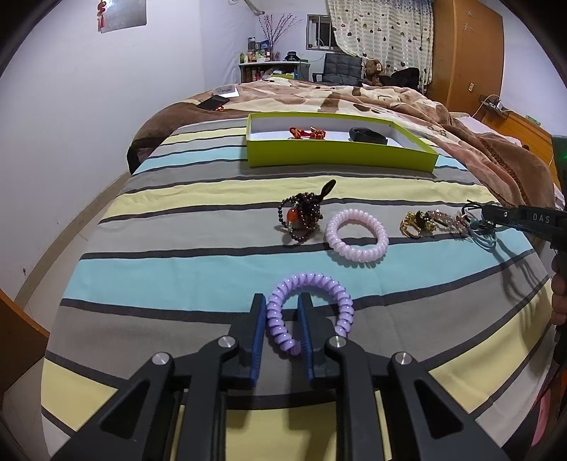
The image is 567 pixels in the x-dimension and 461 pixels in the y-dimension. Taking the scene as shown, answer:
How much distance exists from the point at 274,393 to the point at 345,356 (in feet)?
0.160

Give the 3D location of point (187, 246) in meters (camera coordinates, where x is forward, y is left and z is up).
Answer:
(0.160, 0.073, -0.002)

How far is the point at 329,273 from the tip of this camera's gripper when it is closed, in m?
0.038

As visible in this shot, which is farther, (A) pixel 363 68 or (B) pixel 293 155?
(A) pixel 363 68

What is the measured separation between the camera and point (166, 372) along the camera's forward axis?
0.057m

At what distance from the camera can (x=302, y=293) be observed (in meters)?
0.123

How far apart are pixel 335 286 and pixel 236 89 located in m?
1.139

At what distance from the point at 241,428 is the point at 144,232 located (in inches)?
6.82

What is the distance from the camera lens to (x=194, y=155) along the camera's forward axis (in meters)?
0.280

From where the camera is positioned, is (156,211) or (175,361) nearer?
(175,361)

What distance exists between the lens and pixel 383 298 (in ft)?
0.422

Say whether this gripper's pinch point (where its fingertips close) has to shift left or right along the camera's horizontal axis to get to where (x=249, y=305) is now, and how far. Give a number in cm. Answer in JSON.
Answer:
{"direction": "left", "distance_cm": 1.9}

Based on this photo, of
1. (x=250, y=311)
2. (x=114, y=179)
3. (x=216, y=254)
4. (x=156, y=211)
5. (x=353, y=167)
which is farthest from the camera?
(x=114, y=179)

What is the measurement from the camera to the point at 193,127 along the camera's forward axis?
38.5 cm

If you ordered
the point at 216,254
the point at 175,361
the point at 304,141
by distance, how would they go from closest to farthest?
1. the point at 175,361
2. the point at 216,254
3. the point at 304,141

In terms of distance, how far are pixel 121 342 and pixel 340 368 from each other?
129 millimetres

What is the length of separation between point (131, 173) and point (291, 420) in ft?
3.420

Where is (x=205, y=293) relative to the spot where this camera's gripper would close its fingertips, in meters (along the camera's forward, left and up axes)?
(0.002, 0.049, 0.003)

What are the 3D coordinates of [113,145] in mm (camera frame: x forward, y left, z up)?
(1009, 1099, 648)

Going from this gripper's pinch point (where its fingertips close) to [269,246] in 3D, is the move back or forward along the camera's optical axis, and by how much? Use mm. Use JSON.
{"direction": "forward", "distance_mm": 31}

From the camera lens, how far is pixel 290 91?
0.927 m

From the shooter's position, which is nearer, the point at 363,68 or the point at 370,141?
the point at 370,141

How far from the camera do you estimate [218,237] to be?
0.547 ft

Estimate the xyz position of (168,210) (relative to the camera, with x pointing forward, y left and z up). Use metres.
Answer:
(0.191, 0.110, 0.032)

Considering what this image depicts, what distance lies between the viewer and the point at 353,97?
903 mm

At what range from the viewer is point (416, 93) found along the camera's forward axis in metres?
1.004

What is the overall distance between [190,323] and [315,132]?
313mm
